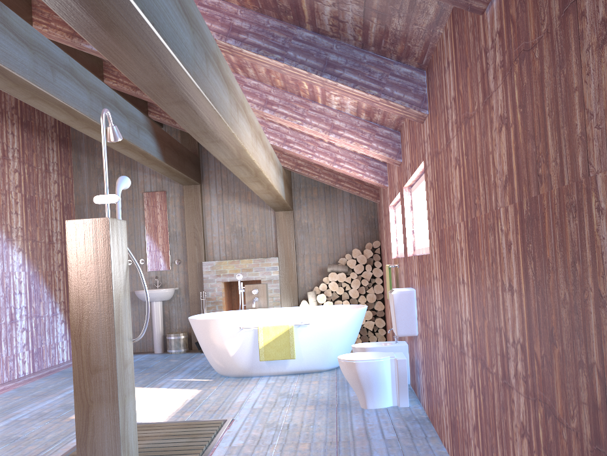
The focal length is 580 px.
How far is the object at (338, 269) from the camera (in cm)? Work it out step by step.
Edge pixels: (327, 268), (350, 269)
Actual size ≈ 32.5 cm
Apparent size = √((350 − 327)² + (269 − 268)²) = 23 px
Distance = focal length × actual size / apparent size = 580 × 32.5 / 23 = 819.6 cm
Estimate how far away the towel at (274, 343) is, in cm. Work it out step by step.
Edge pixels: (258, 342), (294, 342)
Actual size ≈ 36.7 cm
Apparent size = 294 − 258 = 36 px
Distance = focal length × actual size / apparent size = 580 × 36.7 / 36 = 591.3 cm
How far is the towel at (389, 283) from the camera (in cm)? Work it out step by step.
Edge pixels: (386, 264), (388, 299)
Actual size ≈ 35.3 cm
Apparent size = √((388 − 386)² + (299 − 264)²) = 35 px
Distance = focal length × actual size / apparent size = 580 × 35.3 / 35 = 585.0 cm
